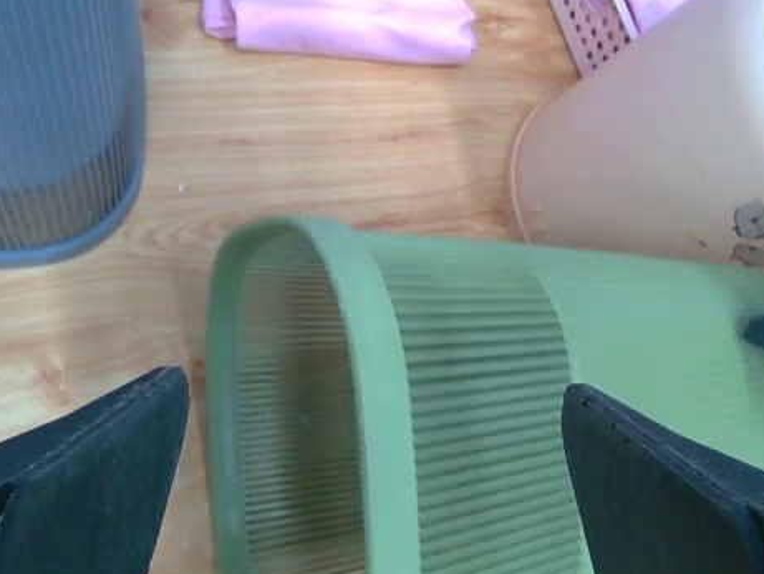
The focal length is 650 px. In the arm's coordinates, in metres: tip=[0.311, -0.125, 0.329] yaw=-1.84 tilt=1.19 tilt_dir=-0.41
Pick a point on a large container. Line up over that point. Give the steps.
Large container: pixel (731, 138)
Spot straight below the gripper: (209, 461)
Offset right in the image ≈ 0.268 m
Offset up in the image ≈ 0.194 m
Image right, in the arm's axes = (cos(yaw), sin(yaw)) = (cos(-1.84), sin(-1.84)) = (-0.266, -0.964)
Image up, in the arm's axes = (-sin(yaw), cos(yaw)) = (0.964, -0.266)
Move = offset right × image right + offset up × image up = 0.268 × (-0.266, -0.964) + 0.194 × (0.964, -0.266) = (0.116, -0.310) m
Goal = tip + move = (0.311, -0.125) + (0.116, -0.310) = (0.427, -0.435) m
Length of the move = √(0.116² + (-0.310)²) = 0.331 m
Lined up before the move (within 0.02 m)? 0.331 ≥ 0.02, so no
